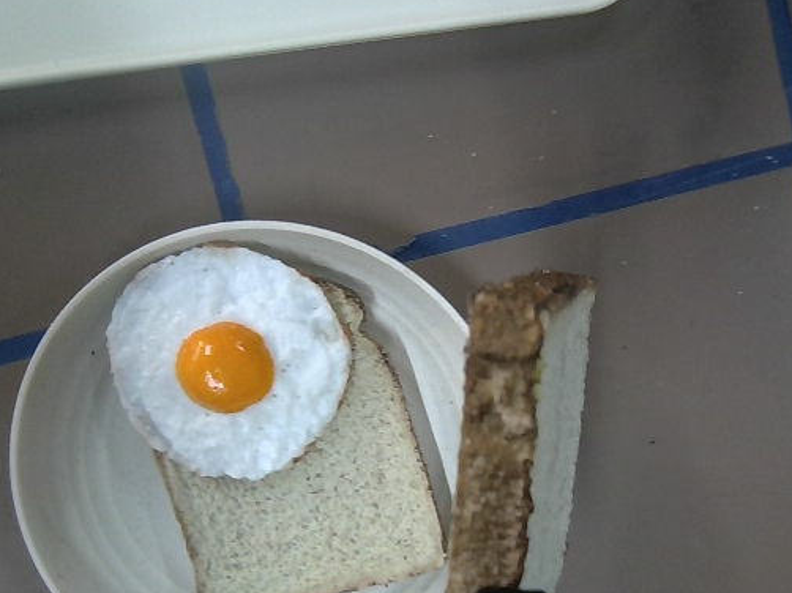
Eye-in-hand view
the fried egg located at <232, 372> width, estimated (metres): 0.09
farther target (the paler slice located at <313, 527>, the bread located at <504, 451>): paler slice
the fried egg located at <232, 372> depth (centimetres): 28
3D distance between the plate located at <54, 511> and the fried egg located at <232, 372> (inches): 4
